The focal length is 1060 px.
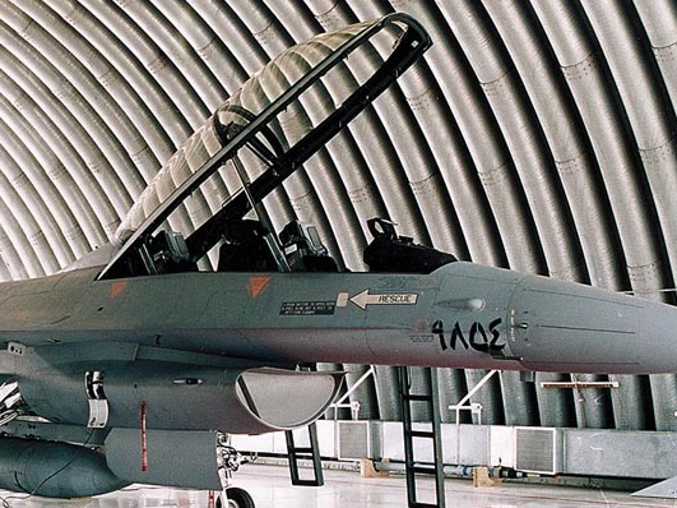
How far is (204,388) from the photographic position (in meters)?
7.67

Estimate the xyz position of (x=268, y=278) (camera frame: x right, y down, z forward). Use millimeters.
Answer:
(-533, 189, 7967)

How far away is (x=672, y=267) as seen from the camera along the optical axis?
12.4 metres

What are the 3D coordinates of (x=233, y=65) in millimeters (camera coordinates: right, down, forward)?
(-1432, -2548, 14412)

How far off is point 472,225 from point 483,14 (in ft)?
8.74

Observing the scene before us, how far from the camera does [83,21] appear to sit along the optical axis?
598 inches

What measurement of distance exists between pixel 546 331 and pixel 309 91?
2.72m

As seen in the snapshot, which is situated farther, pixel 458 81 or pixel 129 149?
pixel 129 149

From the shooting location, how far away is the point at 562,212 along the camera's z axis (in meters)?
13.1

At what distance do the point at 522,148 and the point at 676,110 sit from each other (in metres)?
1.81

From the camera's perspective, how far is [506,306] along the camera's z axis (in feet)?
23.7

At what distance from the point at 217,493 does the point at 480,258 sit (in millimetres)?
6237

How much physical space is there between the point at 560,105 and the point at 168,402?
6572mm

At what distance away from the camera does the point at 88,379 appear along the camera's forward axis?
8.31 meters

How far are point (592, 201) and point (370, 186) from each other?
9.98 feet

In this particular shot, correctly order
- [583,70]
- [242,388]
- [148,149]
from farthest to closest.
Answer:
1. [148,149]
2. [583,70]
3. [242,388]

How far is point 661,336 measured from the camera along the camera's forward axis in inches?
277

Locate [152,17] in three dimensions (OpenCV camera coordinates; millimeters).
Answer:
(-2587, -3281, 14603)

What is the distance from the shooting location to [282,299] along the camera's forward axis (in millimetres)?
7854

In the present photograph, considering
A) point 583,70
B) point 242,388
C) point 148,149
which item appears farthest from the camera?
point 148,149

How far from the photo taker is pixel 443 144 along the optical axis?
13.5 m

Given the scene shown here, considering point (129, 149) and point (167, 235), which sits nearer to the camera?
point (167, 235)
